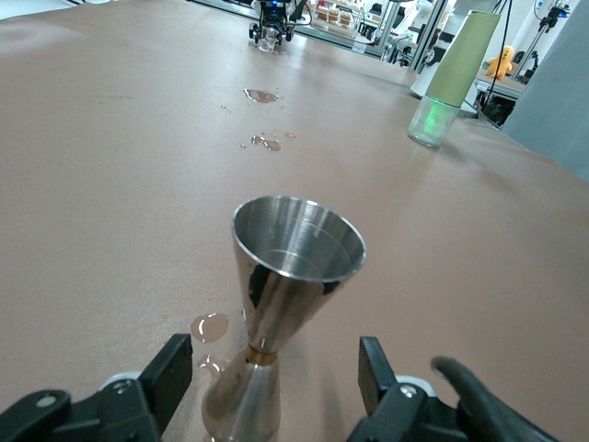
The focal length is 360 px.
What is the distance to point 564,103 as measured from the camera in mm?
1577

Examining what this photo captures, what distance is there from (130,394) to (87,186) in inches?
9.93

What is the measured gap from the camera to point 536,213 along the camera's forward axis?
55.2 cm

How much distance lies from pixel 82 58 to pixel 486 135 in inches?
35.75

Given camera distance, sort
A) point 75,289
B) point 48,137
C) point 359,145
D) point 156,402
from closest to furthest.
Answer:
1. point 156,402
2. point 75,289
3. point 48,137
4. point 359,145

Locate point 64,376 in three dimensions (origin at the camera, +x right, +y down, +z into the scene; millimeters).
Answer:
(-116, 76, 177)

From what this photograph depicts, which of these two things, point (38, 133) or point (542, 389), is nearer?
point (542, 389)

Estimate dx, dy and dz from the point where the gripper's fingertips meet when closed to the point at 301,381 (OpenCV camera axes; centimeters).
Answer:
(1.3, 3.1, 4.7)

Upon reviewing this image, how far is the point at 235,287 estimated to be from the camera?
257mm

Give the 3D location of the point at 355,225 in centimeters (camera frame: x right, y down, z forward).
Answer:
(6.1, 0.0, 37.4)

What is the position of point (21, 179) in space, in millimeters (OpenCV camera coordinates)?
(-226, -38, 290)

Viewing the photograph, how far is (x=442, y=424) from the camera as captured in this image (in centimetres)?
10.2

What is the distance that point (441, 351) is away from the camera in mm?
261

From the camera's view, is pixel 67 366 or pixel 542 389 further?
pixel 542 389

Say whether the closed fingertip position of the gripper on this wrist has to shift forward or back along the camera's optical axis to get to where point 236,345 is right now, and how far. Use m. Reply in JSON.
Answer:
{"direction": "forward", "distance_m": 0.054}

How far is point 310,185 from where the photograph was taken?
0.421 meters

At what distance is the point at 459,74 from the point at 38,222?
65.9 centimetres

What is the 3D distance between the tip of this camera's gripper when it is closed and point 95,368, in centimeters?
9.8

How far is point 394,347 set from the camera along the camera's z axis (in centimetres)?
25.2

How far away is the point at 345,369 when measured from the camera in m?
0.226

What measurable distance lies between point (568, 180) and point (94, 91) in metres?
0.911

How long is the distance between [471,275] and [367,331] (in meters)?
0.160

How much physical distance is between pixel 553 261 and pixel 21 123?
0.613 meters

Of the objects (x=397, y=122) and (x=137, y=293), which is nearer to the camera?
(x=137, y=293)

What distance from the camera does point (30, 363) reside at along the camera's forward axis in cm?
17.7

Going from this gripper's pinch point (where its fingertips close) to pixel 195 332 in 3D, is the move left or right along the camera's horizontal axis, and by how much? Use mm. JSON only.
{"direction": "left", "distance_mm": 52}

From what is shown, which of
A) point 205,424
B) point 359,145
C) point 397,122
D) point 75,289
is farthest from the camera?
point 397,122
